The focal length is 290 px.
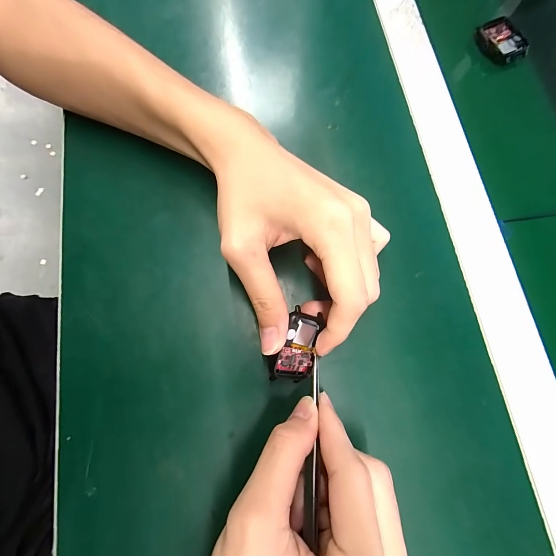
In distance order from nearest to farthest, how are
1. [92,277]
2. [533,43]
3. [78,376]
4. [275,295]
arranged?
[275,295], [78,376], [92,277], [533,43]

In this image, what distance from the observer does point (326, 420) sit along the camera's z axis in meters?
0.167

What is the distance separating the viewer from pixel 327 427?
0.163 m

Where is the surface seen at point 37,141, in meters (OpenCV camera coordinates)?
(-0.894, -0.506, 1.085)

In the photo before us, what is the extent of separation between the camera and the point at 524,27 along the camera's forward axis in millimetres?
944

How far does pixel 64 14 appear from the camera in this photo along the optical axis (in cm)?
20.3

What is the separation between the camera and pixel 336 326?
17.2 cm

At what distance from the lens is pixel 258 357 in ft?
0.680

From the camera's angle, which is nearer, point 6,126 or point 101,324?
point 101,324

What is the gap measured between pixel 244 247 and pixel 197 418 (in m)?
0.121

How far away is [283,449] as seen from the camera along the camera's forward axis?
0.149 meters

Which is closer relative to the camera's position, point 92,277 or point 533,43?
point 92,277

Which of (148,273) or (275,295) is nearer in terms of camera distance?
(275,295)

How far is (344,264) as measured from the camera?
0.514ft

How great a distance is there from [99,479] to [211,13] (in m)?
0.397

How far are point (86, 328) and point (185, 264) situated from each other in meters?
0.079

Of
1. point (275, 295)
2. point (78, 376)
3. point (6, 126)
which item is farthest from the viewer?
point (6, 126)

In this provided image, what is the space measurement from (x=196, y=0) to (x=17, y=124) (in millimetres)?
1263

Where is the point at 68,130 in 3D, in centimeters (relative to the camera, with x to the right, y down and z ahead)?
(-17.6, -12.4, 24.6)

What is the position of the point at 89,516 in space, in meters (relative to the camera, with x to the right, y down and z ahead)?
(-0.116, 0.147, 0.180)

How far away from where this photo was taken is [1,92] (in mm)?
1123

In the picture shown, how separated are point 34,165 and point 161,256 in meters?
1.223

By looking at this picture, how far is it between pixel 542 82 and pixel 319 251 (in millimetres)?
1422
